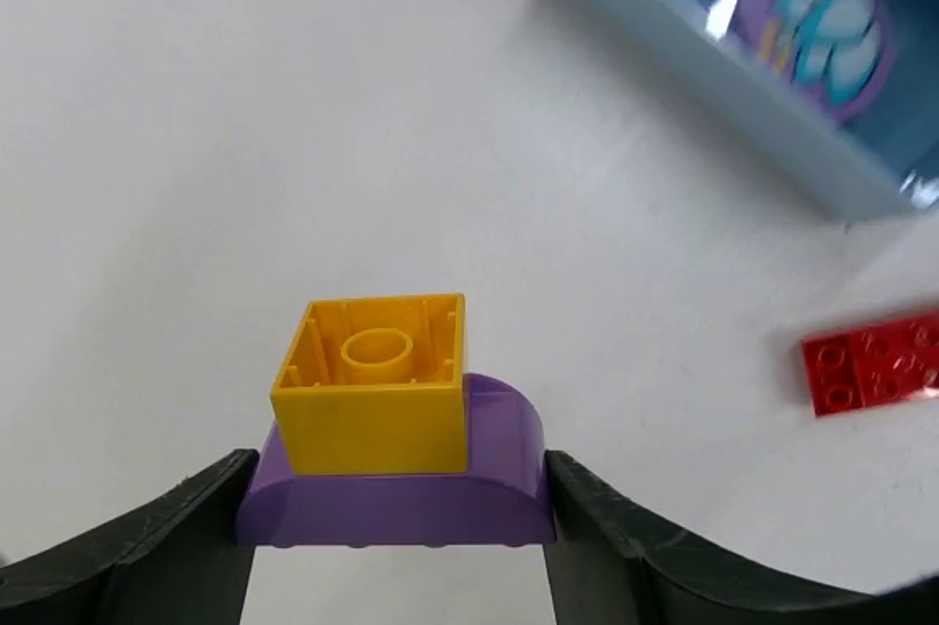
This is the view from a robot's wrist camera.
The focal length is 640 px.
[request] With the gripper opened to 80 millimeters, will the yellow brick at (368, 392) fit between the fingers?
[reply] Yep
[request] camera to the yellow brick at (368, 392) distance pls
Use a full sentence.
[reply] From the lens, the yellow brick at (368, 392) is about 108 millimeters away.
